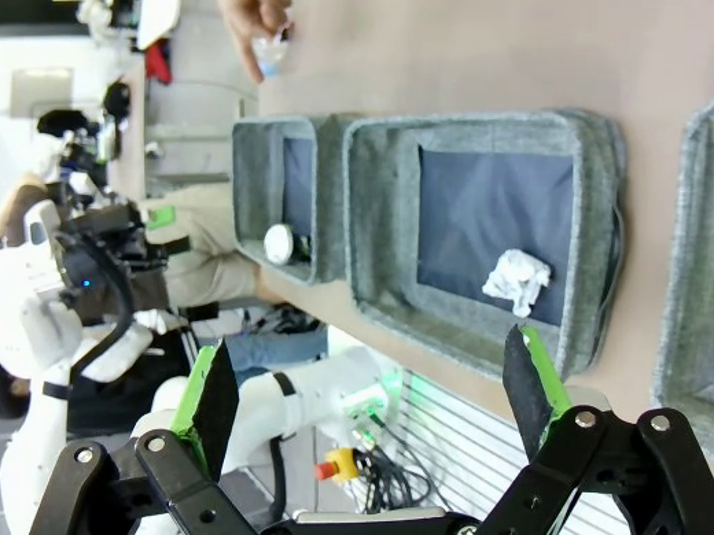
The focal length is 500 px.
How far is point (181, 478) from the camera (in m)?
0.088
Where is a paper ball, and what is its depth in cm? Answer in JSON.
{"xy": [516, 277], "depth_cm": 43.3}
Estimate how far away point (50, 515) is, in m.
0.073
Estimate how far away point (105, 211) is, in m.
0.573
